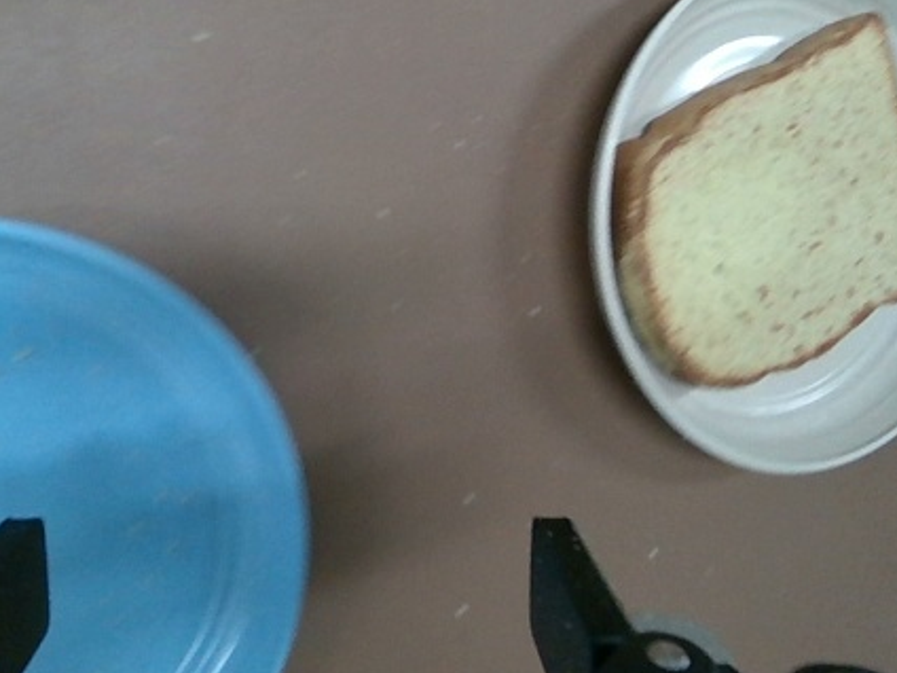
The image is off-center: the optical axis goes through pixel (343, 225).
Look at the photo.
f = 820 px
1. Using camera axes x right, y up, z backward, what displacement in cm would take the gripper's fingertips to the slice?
[17.4, 7.2, -14.7]
